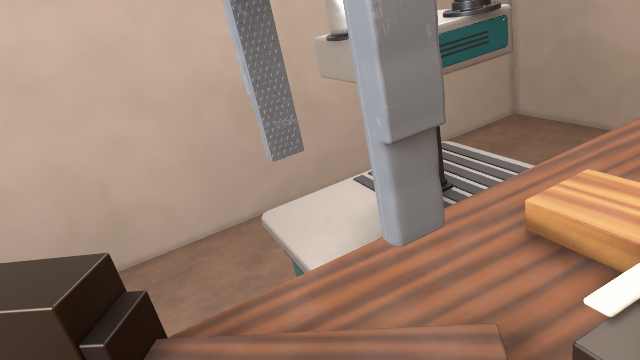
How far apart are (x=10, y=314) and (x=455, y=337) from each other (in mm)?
255

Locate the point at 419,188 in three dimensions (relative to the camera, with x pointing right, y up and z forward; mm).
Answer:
(37, -3, 161)

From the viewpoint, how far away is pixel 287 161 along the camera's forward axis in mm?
2268

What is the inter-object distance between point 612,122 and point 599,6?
1.986ft

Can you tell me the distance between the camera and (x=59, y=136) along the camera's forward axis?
178.4 cm

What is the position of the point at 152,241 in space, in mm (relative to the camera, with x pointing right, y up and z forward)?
(-799, -293, 2074)

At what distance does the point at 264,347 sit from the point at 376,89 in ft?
0.642

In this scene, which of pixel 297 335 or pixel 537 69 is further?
pixel 537 69

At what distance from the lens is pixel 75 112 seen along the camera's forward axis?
178.5cm

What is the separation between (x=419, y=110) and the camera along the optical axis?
0.476ft

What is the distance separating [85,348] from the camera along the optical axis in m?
0.256

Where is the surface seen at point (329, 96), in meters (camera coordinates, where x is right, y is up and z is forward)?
(0.050, 0.436, 2.269)

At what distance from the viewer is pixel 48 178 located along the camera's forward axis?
1.809 metres

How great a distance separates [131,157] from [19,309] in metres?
1.816

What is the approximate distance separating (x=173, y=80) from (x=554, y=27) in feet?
6.798

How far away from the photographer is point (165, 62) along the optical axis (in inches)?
74.04

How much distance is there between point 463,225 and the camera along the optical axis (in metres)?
0.401

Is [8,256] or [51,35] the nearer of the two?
[51,35]

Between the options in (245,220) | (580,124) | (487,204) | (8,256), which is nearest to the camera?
(487,204)

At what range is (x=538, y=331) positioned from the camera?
27.5cm

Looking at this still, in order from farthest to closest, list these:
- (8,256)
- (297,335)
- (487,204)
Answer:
(8,256) → (487,204) → (297,335)

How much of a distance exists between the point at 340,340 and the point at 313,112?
80.35 inches

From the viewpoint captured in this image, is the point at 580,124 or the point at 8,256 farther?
the point at 580,124
